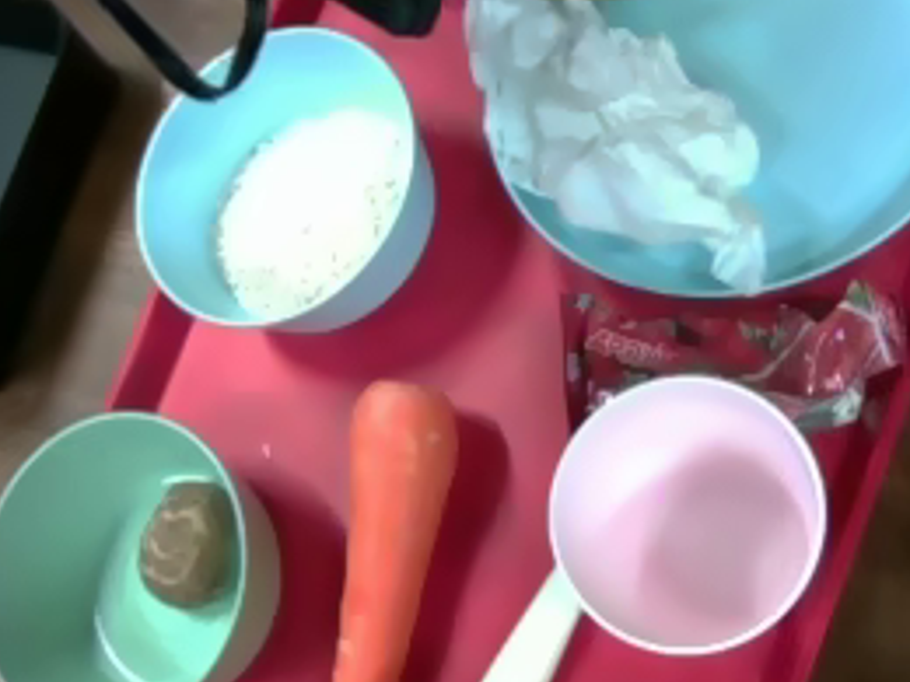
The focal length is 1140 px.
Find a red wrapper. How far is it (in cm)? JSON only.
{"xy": [729, 351], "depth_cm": 38.0}
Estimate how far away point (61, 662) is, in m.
0.436
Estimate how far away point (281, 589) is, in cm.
43.8
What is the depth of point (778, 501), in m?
0.326
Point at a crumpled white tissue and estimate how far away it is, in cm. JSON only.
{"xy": [624, 96], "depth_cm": 39.5}
